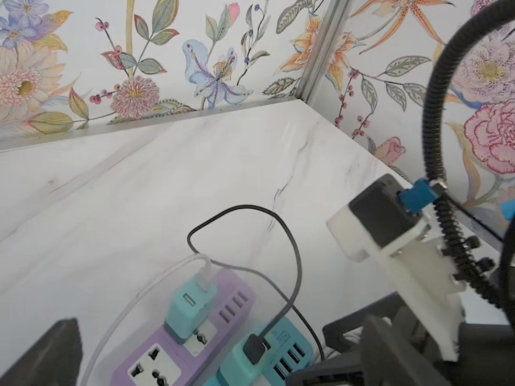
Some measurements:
If y coordinates were measured upward from the bottom edge of the photo, which of the plug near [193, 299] or the purple power strip would have the smaller y?
the purple power strip
Is the purple power strip neither left of the centre nor in the exact middle of the photo?
no
Of the two sideways gaps around the purple power strip, is the gap to the left border the smaller one?
yes
Sweeping a ruler's edge top-to-bottom across the picture, which object does it meet first, the plug or the purple power strip?
the plug
